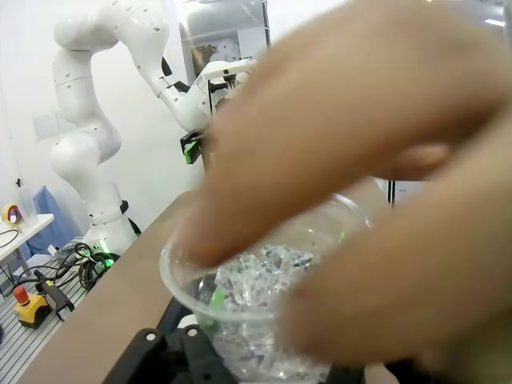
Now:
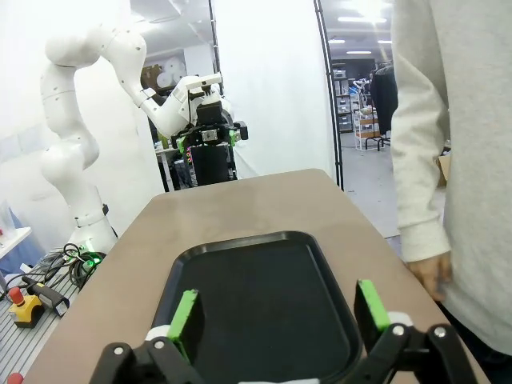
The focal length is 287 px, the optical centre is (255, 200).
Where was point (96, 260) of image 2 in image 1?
[109, 262]
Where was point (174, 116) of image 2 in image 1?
[195, 110]
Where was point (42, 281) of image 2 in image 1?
[53, 278]
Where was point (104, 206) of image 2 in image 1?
[123, 202]
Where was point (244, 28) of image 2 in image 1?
[297, 10]
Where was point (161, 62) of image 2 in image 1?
[214, 42]
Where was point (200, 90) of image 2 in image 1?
[222, 80]
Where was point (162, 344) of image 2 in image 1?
on the gripper
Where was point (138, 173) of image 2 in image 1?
[178, 158]
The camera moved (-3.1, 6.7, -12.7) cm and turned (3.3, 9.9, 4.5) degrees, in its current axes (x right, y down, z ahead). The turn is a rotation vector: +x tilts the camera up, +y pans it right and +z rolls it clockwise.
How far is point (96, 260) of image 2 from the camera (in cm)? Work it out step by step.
Same point in image 1: (109, 262)
Lens distortion: too large to triangulate
Depth ≈ 73.7 cm
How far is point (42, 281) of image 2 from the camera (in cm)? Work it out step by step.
Same point in image 1: (53, 278)
Lens distortion: too large to triangulate
Depth ≈ 66.6 cm
